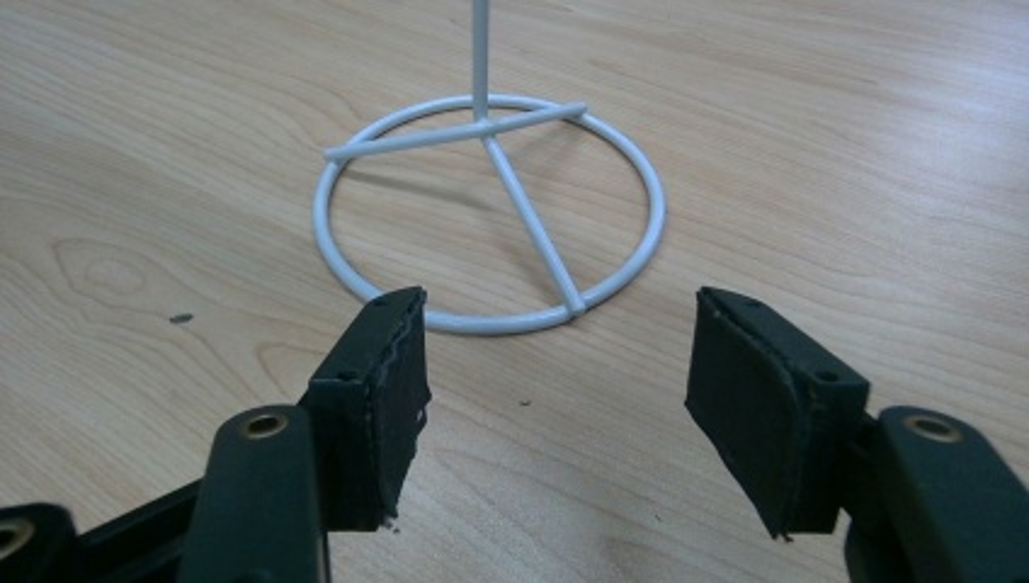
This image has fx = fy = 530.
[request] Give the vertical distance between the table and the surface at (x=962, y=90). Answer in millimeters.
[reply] 0 mm.
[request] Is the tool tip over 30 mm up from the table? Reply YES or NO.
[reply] YES.
